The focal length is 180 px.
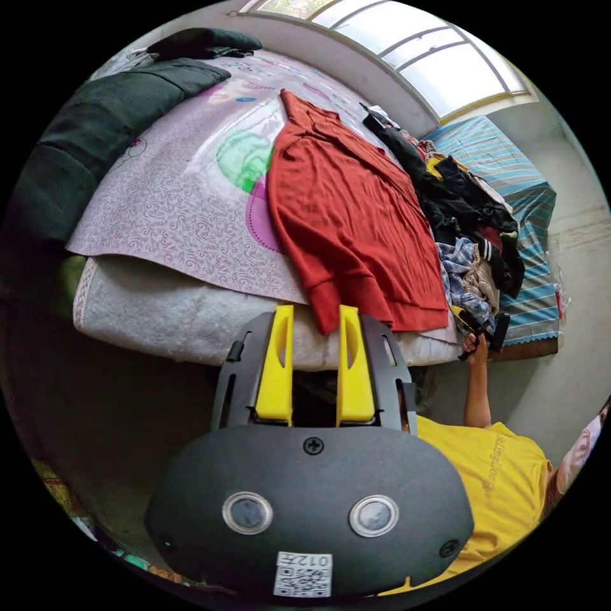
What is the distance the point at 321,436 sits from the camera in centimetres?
4.9

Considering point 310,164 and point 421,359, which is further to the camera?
point 421,359

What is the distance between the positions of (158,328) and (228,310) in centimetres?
7.7

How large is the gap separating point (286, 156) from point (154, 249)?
27.6cm

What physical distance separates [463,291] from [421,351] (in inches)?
18.54

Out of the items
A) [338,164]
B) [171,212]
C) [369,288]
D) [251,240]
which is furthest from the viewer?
[338,164]

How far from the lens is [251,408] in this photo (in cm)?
6.4

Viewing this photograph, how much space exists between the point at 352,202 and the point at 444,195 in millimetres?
914

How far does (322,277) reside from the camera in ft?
0.779

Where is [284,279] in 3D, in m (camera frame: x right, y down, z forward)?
(-0.028, -0.041, 0.226)

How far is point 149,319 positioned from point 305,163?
0.349 metres

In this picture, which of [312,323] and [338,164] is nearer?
[312,323]

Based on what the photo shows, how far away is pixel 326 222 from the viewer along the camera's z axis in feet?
0.843

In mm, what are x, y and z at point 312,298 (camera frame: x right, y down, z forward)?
(7, -17, 231)

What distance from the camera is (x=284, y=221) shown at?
225 millimetres

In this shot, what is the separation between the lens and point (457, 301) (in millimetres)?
606

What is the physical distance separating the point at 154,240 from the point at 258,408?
0.177 metres

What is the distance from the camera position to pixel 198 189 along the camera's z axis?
0.159m

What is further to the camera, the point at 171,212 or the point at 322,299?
the point at 322,299

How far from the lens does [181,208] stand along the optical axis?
0.477 ft

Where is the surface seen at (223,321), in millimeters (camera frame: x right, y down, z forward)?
(-88, 11, 177)

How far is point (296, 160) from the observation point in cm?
25.9

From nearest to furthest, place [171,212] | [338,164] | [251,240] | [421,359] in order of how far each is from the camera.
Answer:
1. [171,212]
2. [251,240]
3. [338,164]
4. [421,359]
